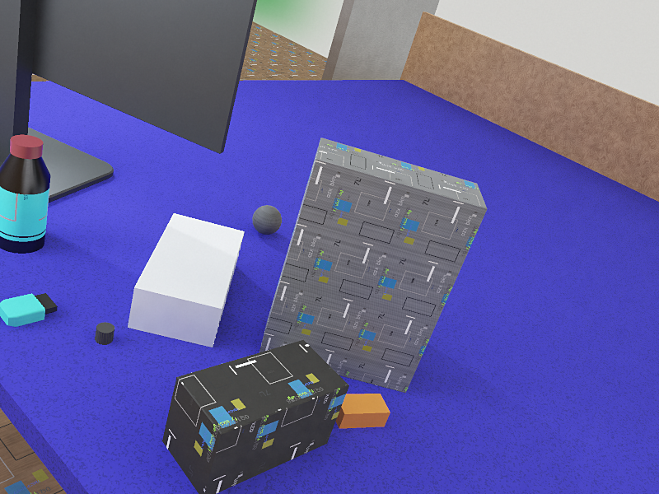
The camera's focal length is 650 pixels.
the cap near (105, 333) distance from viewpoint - 60.1 centimetres
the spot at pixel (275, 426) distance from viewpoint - 50.2 centimetres
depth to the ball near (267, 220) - 85.8 centimetres
